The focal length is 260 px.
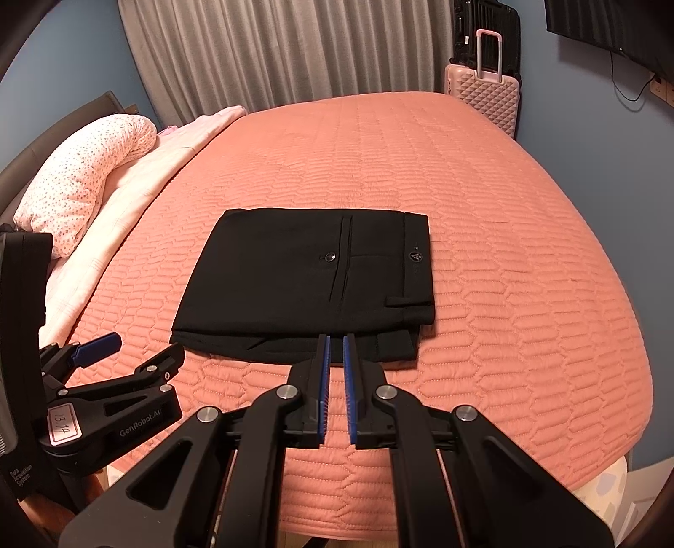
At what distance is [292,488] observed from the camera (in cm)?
19.6

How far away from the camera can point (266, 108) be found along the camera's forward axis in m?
1.614

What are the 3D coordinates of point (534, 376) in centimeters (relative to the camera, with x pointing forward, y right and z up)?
(21.8, 22.8, -11.4)

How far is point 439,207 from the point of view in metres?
0.427

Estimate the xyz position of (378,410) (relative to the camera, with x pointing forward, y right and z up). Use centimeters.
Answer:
(8.0, 1.5, -4.5)

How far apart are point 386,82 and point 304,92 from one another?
58.1 centimetres

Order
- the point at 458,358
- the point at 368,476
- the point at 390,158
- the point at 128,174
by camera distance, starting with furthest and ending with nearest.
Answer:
the point at 128,174 → the point at 390,158 → the point at 458,358 → the point at 368,476

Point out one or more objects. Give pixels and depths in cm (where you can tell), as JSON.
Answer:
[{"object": "pink suitcase", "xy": [482, 99], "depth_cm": 110.7}, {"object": "dotted pillow", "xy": [84, 181]}]

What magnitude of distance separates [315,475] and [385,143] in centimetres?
72.9

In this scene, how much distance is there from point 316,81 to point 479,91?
3.564 feet

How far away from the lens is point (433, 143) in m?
0.617

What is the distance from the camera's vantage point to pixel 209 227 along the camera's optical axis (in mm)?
497

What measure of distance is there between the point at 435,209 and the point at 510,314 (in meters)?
0.228

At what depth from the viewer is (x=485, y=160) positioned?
53.2 cm

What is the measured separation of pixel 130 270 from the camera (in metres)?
0.462

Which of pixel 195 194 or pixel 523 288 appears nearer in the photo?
pixel 523 288

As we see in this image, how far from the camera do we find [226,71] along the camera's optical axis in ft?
4.477
